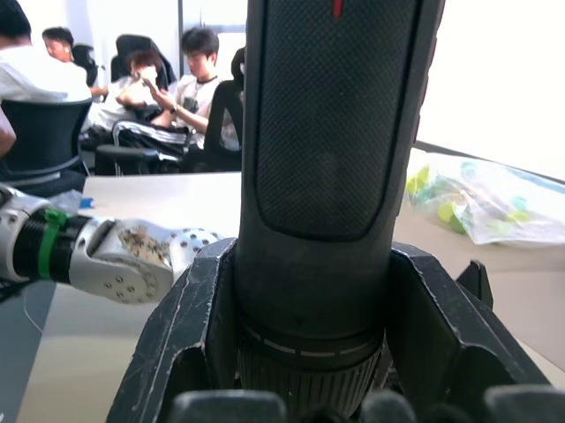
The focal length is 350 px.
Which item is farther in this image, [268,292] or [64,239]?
[64,239]

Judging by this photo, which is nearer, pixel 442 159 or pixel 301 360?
pixel 301 360

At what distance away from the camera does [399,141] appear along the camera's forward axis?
62 mm

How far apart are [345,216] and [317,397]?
45mm

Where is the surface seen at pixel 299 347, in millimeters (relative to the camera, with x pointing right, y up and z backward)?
(4, -30, -74)

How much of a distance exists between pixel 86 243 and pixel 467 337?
27.0 centimetres

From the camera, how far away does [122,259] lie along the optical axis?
0.258 meters

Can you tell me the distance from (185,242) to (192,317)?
0.224 metres

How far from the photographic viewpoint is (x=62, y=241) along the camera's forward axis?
10.19 inches

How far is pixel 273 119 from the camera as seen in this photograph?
0.061 metres

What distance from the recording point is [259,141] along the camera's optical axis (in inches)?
2.50

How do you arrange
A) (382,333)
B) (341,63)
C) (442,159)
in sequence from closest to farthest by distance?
(341,63)
(382,333)
(442,159)

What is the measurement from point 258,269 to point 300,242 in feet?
0.039

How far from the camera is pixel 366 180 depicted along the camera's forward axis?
62mm

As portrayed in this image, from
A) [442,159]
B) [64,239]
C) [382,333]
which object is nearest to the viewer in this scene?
[382,333]

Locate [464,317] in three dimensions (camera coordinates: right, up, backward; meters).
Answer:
(0.032, -0.019, -0.060)

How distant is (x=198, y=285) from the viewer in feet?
0.225

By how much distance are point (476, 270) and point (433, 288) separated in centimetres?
11.3

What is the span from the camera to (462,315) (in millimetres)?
61

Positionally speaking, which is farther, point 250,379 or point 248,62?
point 250,379

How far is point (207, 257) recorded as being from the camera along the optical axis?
0.257 ft

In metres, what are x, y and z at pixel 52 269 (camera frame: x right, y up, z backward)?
(-0.174, -0.045, -0.259)
